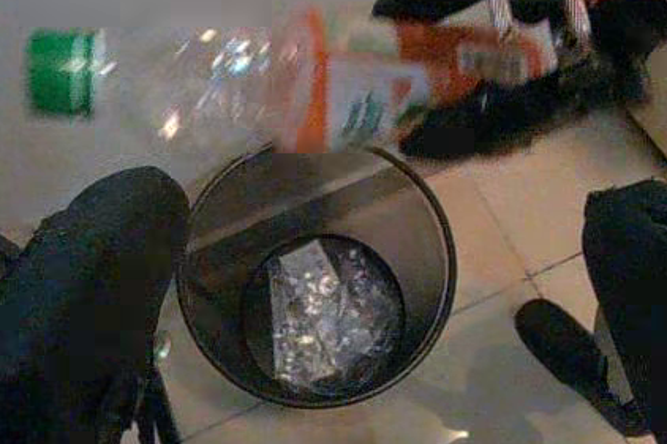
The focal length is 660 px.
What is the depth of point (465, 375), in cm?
77.4
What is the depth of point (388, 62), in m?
0.191
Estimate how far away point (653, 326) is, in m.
0.083
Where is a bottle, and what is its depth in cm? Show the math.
Location: (339, 81)
Edge pixels: (288, 24), (299, 152)
Apparent size = √((299 − 288)² + (152 − 24)²) = 128 px
True size ≈ 3.9 cm
Depth = focal length × true size ÷ apparent size = 660 × 3.9 ÷ 128 = 20.1 cm
